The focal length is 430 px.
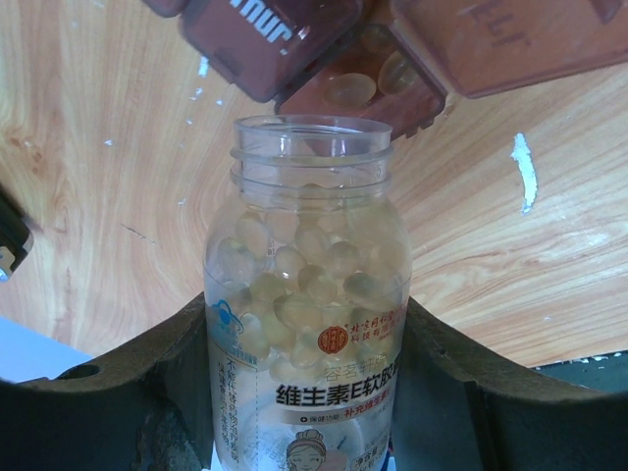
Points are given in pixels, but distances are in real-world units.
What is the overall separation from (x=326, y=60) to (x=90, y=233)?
212mm

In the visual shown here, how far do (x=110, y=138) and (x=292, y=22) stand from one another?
119 mm

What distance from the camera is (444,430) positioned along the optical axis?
0.08m

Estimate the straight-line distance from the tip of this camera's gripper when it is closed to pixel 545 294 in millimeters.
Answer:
102

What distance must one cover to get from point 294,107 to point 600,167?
0.09 meters

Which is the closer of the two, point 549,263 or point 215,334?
point 215,334

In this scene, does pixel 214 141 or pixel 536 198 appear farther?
pixel 214 141

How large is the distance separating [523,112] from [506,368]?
0.237ft

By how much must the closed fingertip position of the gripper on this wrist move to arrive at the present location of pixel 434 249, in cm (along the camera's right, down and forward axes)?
(5.2, -1.3, 2.4)

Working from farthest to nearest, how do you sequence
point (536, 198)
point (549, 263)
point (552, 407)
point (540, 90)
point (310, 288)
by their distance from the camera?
point (549, 263) → point (536, 198) → point (540, 90) → point (310, 288) → point (552, 407)

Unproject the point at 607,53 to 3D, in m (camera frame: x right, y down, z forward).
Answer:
(0.044, -0.028, 0.064)

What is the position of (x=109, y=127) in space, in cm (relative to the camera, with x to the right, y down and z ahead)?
(-8.3, -4.4, 17.1)

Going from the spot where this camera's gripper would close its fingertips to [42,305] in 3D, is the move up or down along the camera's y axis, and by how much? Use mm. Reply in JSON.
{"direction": "down", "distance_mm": 51}

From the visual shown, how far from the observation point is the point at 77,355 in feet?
1.81

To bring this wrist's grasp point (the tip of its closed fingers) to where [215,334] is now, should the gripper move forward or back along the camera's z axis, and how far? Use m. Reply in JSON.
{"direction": "back", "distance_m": 0.052}

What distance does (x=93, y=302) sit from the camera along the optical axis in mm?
360

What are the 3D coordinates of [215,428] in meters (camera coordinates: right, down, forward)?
(-0.026, 0.051, 0.110)

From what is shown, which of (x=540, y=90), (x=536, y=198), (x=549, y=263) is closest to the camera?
(x=540, y=90)

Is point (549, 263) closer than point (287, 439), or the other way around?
point (287, 439)

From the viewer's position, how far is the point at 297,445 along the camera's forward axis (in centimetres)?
9.4

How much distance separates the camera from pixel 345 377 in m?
0.09

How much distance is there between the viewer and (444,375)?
8.0cm

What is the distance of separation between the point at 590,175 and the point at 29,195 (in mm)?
269

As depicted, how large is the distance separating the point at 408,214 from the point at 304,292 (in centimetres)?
8.9

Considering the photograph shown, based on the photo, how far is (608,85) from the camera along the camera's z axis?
0.10m

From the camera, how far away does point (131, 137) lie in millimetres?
172

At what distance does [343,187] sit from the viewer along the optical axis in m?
0.08
